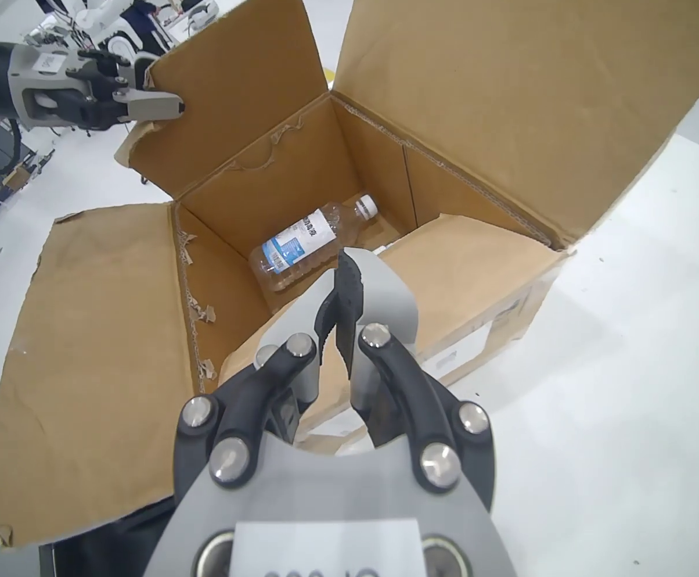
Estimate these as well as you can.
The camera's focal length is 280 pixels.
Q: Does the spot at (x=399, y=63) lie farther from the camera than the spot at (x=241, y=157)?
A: No
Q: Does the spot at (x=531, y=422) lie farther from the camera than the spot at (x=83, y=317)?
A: Yes
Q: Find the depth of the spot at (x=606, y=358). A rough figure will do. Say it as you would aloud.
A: Twenty-four centimetres
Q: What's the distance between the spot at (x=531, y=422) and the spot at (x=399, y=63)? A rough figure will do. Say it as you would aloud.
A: Thirty-three centimetres
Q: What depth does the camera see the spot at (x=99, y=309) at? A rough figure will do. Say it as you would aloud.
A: Twenty-one centimetres
